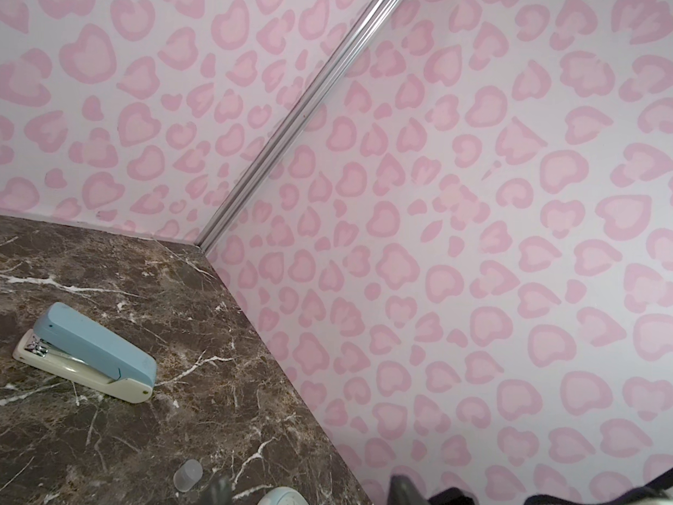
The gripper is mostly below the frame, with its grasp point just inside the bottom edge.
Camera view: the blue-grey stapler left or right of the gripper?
left
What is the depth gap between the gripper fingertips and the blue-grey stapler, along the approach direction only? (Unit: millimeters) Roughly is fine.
277 mm
